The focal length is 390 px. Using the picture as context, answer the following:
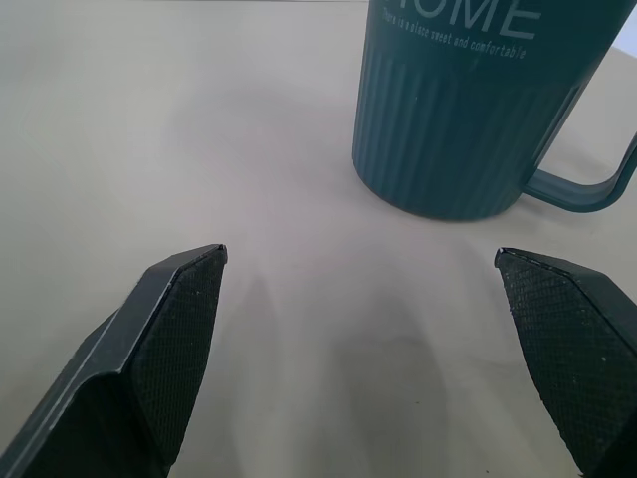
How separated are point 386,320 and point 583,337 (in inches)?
2.31

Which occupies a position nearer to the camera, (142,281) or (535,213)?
(142,281)

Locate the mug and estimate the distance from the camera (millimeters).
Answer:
(458, 110), 118 millimeters

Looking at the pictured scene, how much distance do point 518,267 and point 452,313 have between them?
0.112ft

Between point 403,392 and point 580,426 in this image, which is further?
point 403,392

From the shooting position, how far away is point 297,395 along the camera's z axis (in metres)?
0.104

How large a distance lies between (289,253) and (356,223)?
3.0 centimetres

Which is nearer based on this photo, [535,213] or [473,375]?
[473,375]

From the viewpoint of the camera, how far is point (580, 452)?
6.7 cm

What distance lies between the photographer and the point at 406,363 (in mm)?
112

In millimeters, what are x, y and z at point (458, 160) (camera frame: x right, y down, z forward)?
(48, -26, 132)

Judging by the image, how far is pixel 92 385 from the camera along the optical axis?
0.181 ft

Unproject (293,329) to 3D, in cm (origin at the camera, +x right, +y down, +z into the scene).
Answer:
(-0.6, 2.7, 11.7)

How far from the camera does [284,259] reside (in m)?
0.134

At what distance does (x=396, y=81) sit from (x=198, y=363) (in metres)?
0.101

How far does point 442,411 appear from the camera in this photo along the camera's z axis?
10.3 centimetres

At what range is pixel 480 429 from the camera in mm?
101

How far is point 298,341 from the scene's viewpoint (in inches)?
4.50
